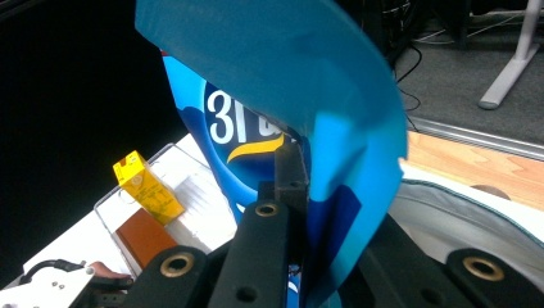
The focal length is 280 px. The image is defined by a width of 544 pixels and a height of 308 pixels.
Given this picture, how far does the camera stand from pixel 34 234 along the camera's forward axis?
3.815 ft

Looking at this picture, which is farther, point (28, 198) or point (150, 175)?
point (28, 198)

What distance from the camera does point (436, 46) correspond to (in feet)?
5.433

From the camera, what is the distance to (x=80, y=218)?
1.265 m

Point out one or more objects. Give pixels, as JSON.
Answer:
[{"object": "pouch", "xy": [302, 103]}]

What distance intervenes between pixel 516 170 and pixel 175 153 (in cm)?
57.9

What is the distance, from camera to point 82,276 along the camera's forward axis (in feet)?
0.912

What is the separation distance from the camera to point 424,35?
174.1cm

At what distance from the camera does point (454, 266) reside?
0.182 ft

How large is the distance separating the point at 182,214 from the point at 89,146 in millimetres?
941

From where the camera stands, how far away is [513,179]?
0.337m

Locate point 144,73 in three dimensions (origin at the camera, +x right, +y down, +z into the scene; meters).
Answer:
(-0.543, -0.341, 1.187)

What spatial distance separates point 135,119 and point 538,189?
131.0 cm

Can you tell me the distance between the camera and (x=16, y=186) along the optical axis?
41.44 inches

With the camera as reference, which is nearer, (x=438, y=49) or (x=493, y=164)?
(x=493, y=164)

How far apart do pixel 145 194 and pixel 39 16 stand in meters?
0.916

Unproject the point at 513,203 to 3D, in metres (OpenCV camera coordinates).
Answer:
(0.265, 0.055, 0.302)

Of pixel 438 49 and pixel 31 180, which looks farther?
pixel 438 49
